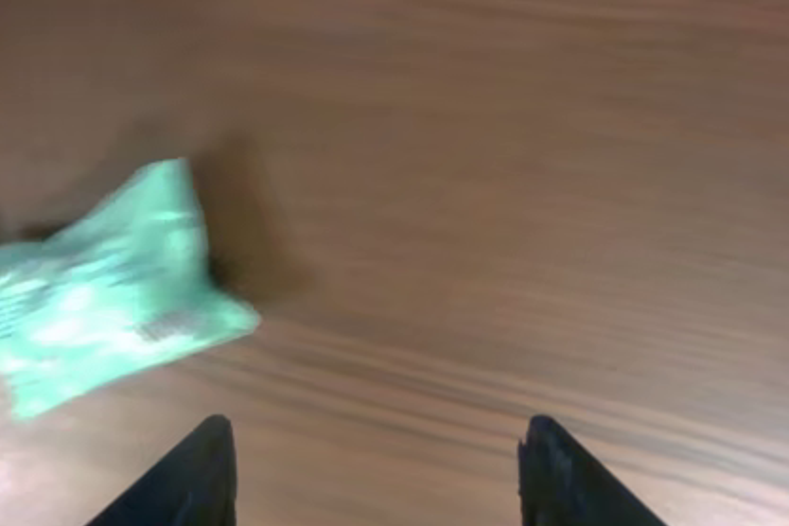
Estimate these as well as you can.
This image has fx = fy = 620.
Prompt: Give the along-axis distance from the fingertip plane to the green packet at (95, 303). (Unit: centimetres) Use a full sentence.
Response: The approach depth from the fingertips to the green packet at (95, 303) is about 13.1 centimetres.

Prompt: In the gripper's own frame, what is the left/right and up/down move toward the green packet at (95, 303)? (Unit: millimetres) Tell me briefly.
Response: Shift 107 millimetres to the left and 55 millimetres down.

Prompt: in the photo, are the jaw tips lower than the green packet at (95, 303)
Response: Yes.

